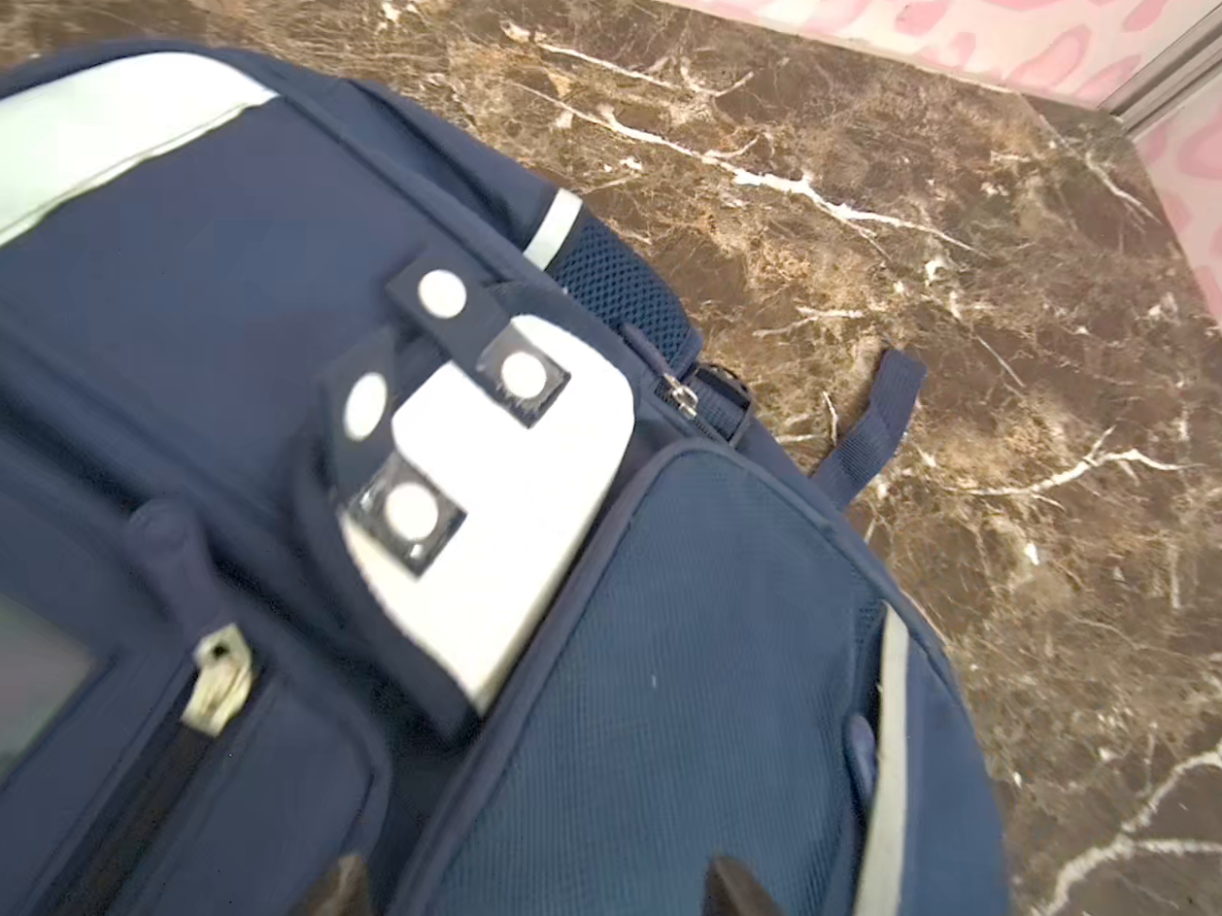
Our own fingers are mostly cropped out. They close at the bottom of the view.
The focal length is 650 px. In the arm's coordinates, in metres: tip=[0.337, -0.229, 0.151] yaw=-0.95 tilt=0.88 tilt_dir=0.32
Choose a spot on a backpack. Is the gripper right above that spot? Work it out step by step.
Backpack: at (216, 511)
Where the gripper would land: (396, 826)
Error right in the picture ≈ -0.058 m
Error up in the picture ≈ 0.069 m
Picture right, in the arm's axes = (cos(yaw), sin(yaw)) = (cos(-0.95), sin(-0.95)) = (0.582, -0.813)
Picture up, in the arm's axes = (-sin(yaw), cos(yaw)) = (0.813, 0.582)
Move = error right × picture right + error up × picture up = -0.058 × (0.582, -0.813) + 0.069 × (0.813, 0.582) = (0.022, 0.087) m
Goal = tip + move = (0.337, -0.229) + (0.022, 0.087) = (0.359, -0.142) m
Distance to move = √(0.022² + 0.087²) = 0.090 m
Lined up (within 0.02 m)? 0.090 ≥ 0.02, so no
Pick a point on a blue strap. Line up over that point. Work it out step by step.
Blue strap: at (850, 466)
Where the gripper would land: (396, 826)
Error right in the picture ≈ 0.217 m
Error up in the picture ≈ 0.152 m
Picture right, in the arm's axes = (cos(yaw), sin(yaw)) = (cos(-0.95), sin(-0.95)) = (0.582, -0.813)
Picture up, in the arm's axes = (-sin(yaw), cos(yaw)) = (0.813, 0.582)
Move = error right × picture right + error up × picture up = 0.217 × (0.582, -0.813) + 0.152 × (0.813, 0.582) = (0.250, -0.088) m
Goal = tip + move = (0.337, -0.229) + (0.250, -0.088) = (0.587, -0.317) m
Distance to move = √(0.250² + (-0.088)²) = 0.265 m
Lined up to begin with (within 0.02 m)? 0.265 ≥ 0.02, so no
